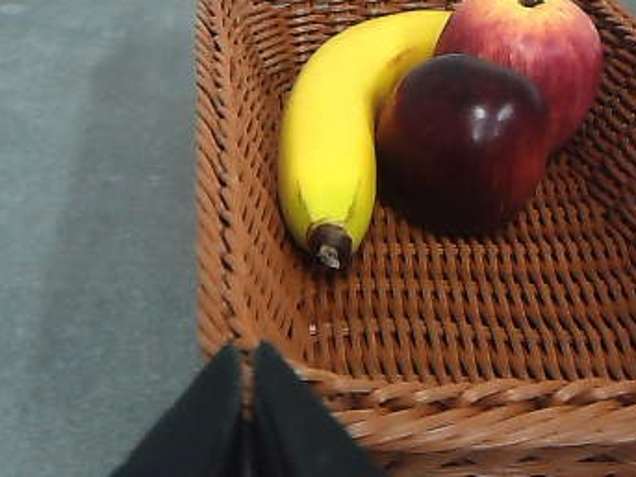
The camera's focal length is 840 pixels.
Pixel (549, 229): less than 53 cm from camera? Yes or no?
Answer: yes
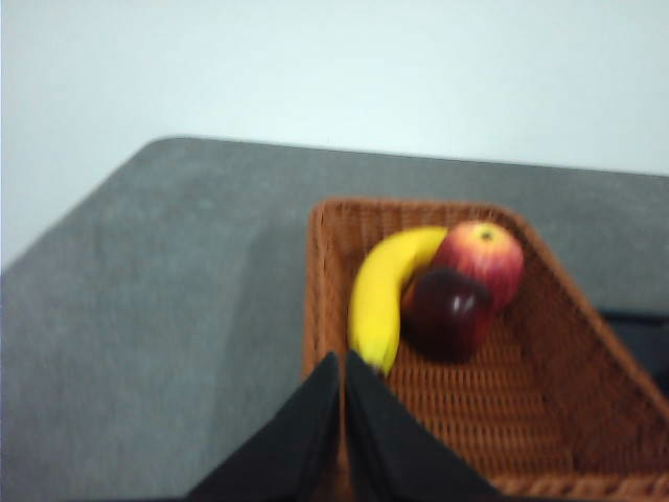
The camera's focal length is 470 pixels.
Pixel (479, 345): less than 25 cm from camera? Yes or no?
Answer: no
